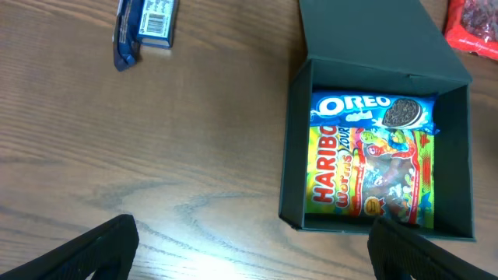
1. What's the left-right separation from the fingertips to the barcode located at (156,19) in cm?
left: 11.8
2. Is the Oreo packet located at (348,109) on the left or right of the gripper as seen in the photo?
right
3. How far in the gripper's pointing direction does the Oreo packet located at (348,109) lie beyond the fingertips in cm? Leave out the unit.
22.1
4. Checking: how far is the barcode located at (156,19) from my camera right now in cm? Leave out the unit.
31.4
